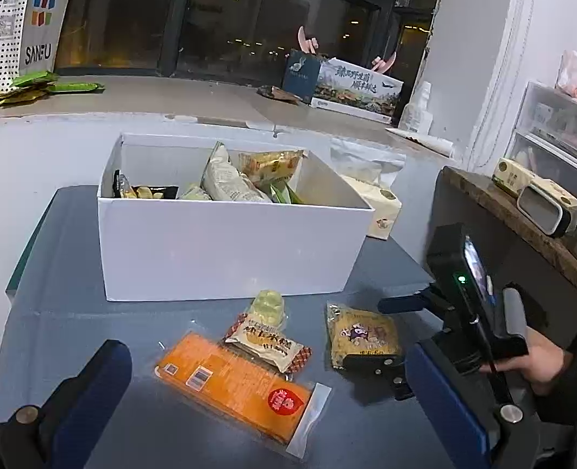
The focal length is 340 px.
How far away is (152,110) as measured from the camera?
1.659 ft

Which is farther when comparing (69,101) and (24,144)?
(69,101)

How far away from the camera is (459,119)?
797 millimetres

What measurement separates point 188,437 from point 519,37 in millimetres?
1035

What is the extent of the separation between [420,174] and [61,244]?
2.473ft

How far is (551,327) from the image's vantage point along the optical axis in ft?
3.180

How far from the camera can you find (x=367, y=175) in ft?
1.781

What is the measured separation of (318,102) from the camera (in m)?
0.891

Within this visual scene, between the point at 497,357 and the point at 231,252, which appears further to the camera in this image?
the point at 231,252

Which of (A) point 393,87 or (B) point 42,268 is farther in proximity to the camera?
(A) point 393,87

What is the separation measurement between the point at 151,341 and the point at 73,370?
3.17 inches

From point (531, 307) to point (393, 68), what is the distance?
1062mm

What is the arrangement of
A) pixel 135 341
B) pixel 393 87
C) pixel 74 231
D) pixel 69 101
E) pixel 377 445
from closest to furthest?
pixel 377 445, pixel 135 341, pixel 74 231, pixel 69 101, pixel 393 87

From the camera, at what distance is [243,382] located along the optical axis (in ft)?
0.841

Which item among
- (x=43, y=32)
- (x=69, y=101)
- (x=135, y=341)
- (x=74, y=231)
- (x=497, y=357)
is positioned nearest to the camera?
(x=497, y=357)

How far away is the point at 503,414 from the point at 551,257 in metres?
0.633

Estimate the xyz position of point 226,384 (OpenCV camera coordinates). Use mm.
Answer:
(-50, 122, 250)

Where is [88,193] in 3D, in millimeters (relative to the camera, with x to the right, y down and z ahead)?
(-325, -70, 475)

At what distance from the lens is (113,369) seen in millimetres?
86

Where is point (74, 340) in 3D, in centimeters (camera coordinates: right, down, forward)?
(-19.6, 9.7, 25.0)

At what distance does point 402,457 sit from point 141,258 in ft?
0.982

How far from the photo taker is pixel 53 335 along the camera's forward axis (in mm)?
245

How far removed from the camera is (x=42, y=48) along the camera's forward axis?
0.603 metres
